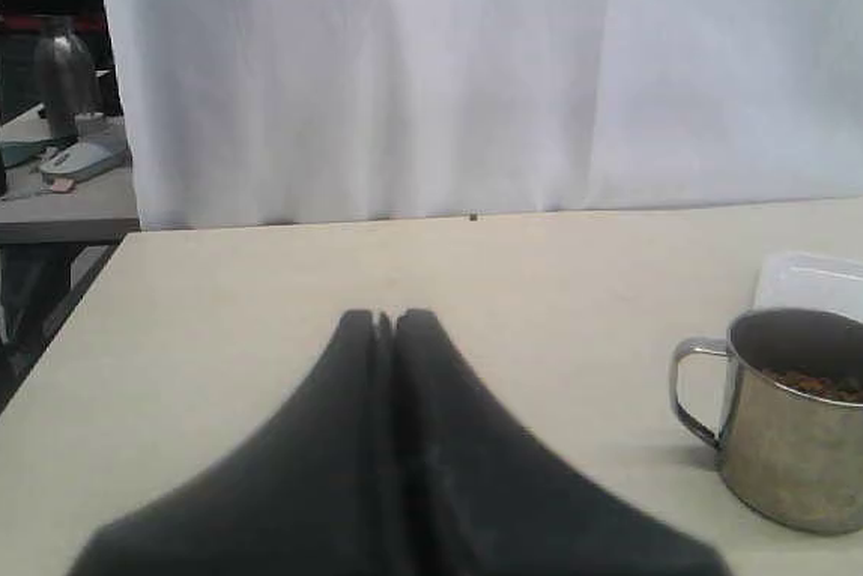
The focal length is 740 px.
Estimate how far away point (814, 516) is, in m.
0.345
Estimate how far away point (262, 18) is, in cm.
60.3
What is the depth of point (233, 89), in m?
0.628
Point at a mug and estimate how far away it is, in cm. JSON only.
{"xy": [800, 454], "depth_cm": 33.4}
